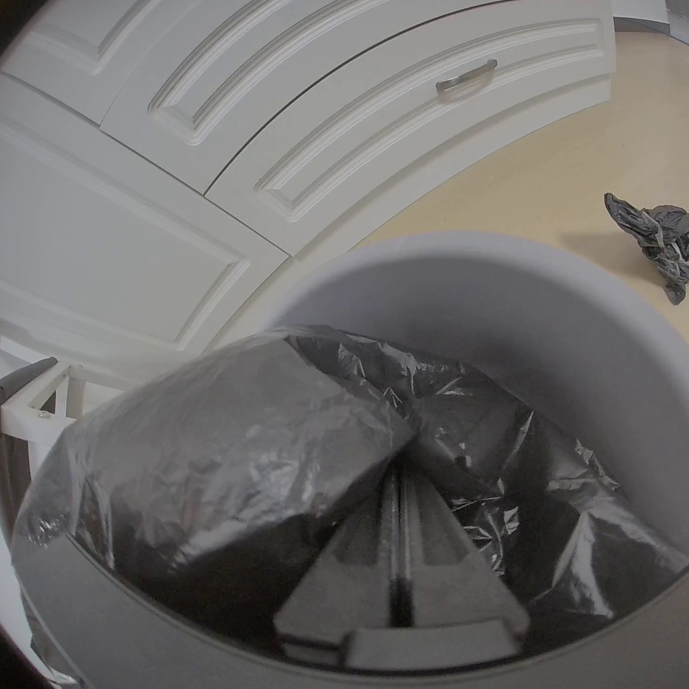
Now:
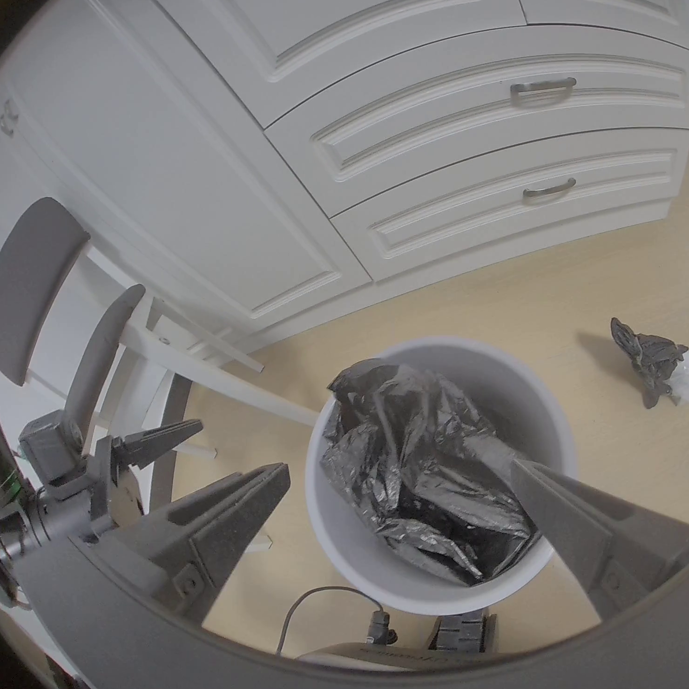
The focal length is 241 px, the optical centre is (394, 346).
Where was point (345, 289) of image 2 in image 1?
[263, 278]
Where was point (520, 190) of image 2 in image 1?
[431, 85]
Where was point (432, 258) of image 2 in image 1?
[351, 203]
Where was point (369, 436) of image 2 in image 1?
moved
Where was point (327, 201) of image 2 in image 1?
[194, 175]
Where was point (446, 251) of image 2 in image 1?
[365, 189]
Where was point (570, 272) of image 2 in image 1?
[525, 171]
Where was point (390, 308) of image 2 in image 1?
hidden
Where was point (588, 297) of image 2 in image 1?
[557, 192]
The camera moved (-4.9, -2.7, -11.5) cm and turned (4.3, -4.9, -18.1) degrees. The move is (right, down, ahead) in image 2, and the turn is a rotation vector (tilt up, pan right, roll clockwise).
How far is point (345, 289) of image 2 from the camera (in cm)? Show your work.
Match in image 1: (263, 278)
Lens distortion: too large to triangulate
Depth ≈ 55.1 cm
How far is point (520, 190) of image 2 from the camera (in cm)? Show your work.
Match in image 1: (431, 85)
Lens distortion: too large to triangulate
Depth ≈ 35.8 cm
